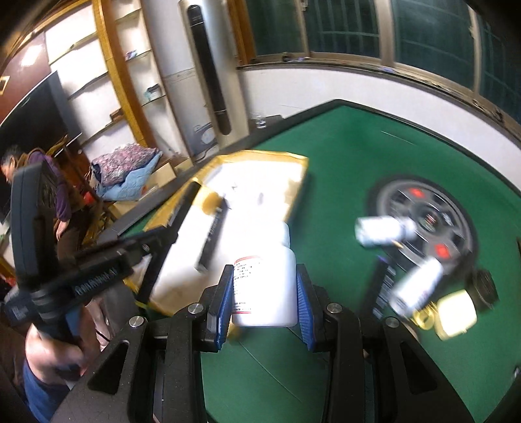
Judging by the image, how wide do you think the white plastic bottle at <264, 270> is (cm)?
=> 3.2 centimeters
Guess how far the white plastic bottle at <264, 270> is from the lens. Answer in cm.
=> 9.3 centimeters
